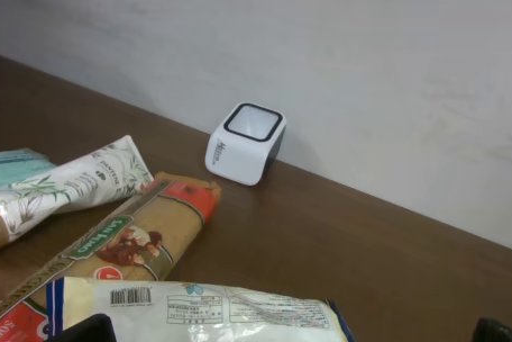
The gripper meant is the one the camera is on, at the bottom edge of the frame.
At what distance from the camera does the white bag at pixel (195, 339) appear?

25.2 cm.

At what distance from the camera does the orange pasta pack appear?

29.7 cm.

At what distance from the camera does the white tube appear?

34.8 cm.

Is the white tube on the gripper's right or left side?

Left.

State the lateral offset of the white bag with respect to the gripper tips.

Left: 6.8 cm.

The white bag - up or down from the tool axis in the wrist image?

Down.

